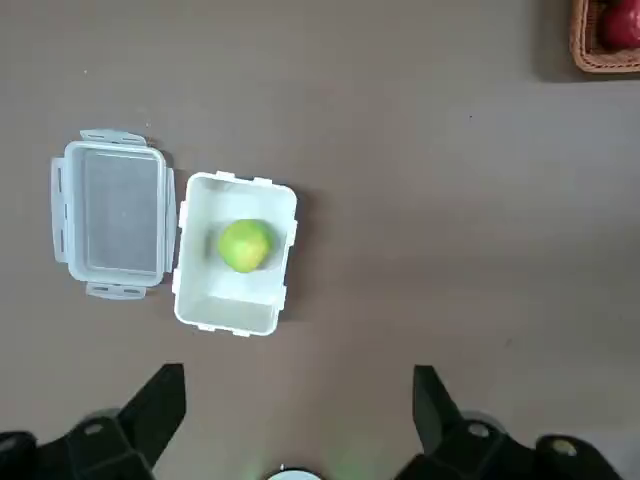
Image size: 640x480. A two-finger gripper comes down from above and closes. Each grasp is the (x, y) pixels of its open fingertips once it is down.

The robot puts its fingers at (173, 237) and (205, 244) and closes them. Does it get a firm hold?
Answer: Yes

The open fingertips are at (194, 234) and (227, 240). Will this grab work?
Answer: No

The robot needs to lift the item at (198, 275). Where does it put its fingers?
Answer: [[172, 231], [208, 236]]

